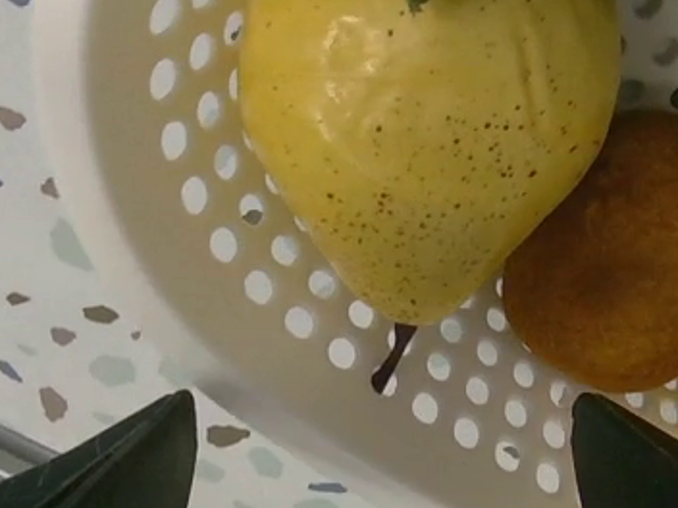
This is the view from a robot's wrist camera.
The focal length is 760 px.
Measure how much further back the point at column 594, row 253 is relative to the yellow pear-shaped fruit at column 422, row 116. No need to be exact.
0.04 m
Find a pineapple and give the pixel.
I don't see a pineapple.
